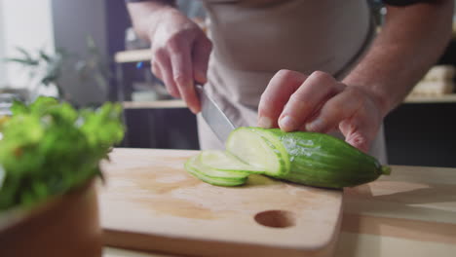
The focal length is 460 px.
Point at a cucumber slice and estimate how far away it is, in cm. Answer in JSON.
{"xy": [214, 174], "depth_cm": 37.9}
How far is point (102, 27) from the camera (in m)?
1.317
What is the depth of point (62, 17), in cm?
123.2
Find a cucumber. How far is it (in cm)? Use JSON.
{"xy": [285, 159], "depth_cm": 36.9}
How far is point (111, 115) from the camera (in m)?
0.228
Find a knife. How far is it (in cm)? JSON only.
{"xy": [213, 115], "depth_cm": 48.6}
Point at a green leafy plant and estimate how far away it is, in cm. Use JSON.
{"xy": [61, 60], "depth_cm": 117.3}
